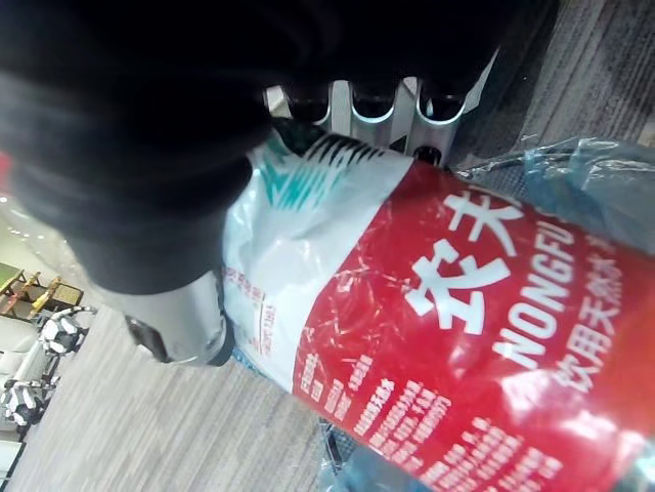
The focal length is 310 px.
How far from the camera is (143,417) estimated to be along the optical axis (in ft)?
3.578

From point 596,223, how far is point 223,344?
0.104 meters

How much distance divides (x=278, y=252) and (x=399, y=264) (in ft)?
0.090

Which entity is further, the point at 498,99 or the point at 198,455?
the point at 198,455

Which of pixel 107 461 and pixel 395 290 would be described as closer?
pixel 395 290

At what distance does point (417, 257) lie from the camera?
6.5cm

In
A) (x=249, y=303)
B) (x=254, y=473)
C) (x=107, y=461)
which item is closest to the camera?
(x=249, y=303)

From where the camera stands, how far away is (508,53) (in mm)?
561

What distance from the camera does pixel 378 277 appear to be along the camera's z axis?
0.214 ft

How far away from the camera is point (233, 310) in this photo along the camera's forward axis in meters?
0.080

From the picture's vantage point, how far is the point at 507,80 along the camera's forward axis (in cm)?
53.5

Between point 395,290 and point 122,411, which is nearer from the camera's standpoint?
point 395,290

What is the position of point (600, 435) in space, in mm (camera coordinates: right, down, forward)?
(46, 29, 49)

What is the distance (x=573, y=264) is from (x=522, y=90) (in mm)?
600

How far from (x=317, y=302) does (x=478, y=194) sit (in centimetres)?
4.2

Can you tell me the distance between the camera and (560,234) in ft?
0.206

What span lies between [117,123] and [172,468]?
3.242 feet

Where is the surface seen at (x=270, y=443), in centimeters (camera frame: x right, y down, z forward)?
(-8.9, 34.3, 56.8)

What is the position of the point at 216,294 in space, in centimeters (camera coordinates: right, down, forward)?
(-2.5, 0.9, 7.7)

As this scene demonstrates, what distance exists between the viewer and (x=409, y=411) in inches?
2.48

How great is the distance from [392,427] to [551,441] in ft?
0.092

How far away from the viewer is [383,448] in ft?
0.227

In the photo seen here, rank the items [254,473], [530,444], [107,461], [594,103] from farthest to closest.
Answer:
[107,461] → [254,473] → [594,103] → [530,444]
